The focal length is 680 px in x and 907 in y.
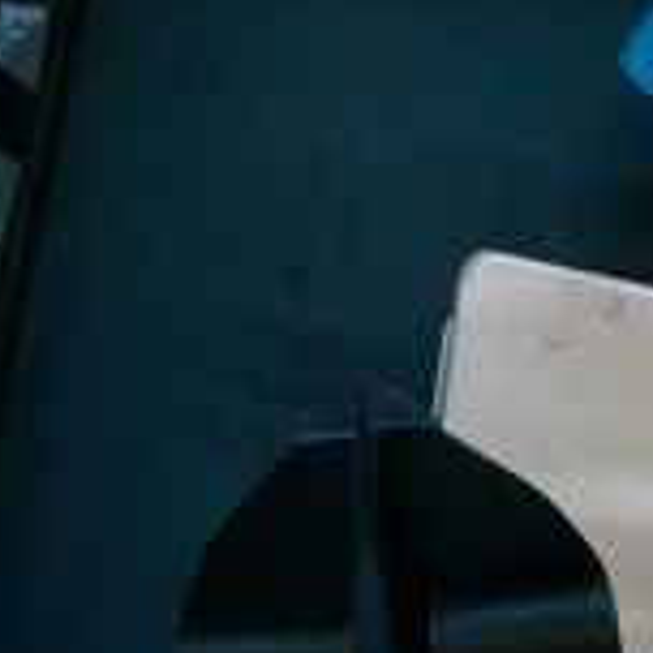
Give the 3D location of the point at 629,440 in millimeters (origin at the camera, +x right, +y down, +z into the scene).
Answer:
(72, 20, 158)

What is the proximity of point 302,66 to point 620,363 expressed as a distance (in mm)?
178

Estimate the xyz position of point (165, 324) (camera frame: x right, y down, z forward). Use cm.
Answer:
(-6.9, -0.1, 29.2)

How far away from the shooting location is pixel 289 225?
0.941 ft

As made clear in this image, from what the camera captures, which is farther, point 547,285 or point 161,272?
point 161,272

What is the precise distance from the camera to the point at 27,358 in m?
0.300

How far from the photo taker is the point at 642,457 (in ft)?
0.516

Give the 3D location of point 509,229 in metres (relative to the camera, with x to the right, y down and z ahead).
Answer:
(0.075, -0.030, 0.274)

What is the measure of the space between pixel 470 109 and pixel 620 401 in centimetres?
14.6

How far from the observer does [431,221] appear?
27.8 cm

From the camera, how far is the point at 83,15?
304mm

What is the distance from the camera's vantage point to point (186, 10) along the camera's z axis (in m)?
0.298

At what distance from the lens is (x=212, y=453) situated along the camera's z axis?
28.6 cm

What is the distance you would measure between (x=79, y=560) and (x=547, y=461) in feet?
0.697

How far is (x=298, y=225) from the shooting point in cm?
28.6

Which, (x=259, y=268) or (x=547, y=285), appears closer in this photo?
(x=547, y=285)

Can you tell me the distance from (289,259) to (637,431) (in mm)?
161

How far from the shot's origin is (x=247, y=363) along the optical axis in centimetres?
28.6

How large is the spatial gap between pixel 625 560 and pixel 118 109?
245mm

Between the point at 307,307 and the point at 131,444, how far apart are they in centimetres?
8.8
